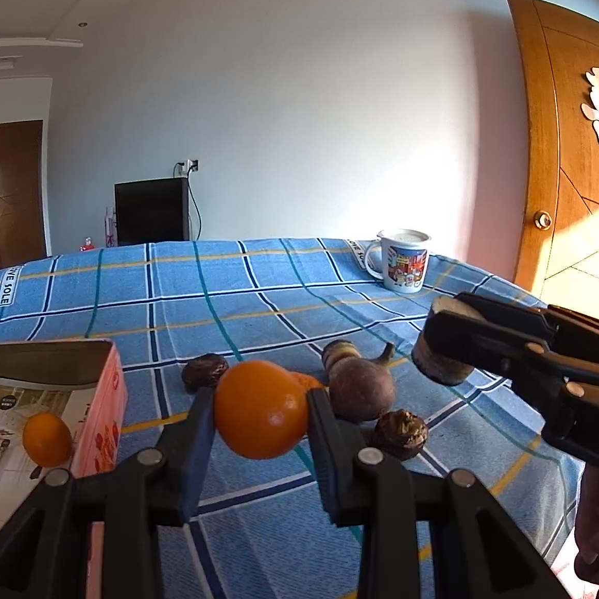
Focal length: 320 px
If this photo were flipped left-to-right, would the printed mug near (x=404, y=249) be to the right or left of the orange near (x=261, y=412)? left
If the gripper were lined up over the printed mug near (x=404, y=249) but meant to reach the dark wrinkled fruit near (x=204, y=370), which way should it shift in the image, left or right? left
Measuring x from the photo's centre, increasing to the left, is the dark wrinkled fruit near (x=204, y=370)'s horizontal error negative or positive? positive
